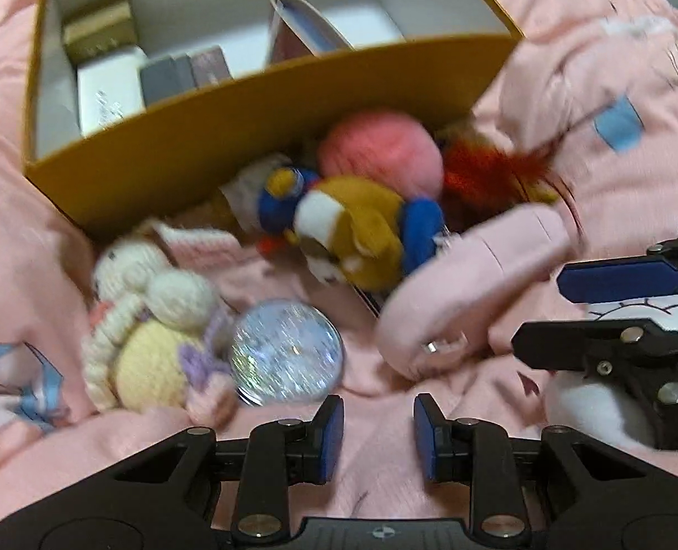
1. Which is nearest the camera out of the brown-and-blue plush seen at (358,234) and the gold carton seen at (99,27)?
That would be the brown-and-blue plush.
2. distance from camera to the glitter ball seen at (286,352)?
It's about 236 mm away.
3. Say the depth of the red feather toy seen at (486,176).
Maybe 257 mm.
